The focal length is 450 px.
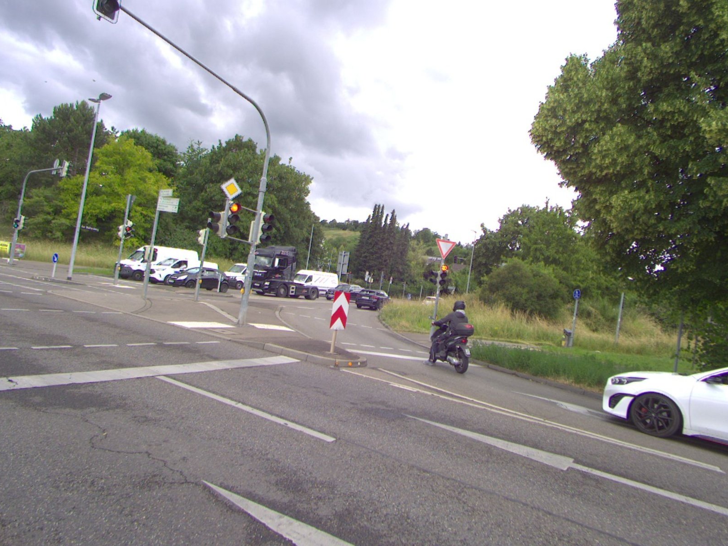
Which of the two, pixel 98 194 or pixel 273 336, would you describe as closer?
pixel 273 336

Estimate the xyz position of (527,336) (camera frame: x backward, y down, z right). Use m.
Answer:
(-23.05, 3.18, 8.47)

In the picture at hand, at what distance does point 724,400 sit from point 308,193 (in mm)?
61415

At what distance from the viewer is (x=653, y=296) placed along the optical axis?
1195 centimetres

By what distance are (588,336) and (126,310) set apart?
2272cm

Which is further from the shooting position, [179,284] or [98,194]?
[98,194]

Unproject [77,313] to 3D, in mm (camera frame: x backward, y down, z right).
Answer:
(-10699, 922, -6805)

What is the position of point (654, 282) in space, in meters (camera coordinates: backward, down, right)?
(-11.78, 0.26, 7.68)

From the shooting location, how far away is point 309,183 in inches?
2480

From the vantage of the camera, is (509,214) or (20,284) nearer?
(20,284)

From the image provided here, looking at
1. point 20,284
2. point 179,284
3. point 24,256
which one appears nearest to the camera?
point 20,284

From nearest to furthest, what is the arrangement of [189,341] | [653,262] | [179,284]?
[189,341] < [653,262] < [179,284]

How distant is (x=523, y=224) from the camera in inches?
1758

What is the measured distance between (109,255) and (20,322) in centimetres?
3999

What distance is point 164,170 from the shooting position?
63331mm

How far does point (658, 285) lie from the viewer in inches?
461

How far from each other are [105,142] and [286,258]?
3125 cm

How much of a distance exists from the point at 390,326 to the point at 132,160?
40880 millimetres

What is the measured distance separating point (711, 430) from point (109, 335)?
994 centimetres

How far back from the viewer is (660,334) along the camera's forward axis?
27.6m

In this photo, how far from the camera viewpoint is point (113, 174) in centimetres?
4868

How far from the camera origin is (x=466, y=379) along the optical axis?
31.7ft

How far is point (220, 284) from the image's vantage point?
26.4 metres
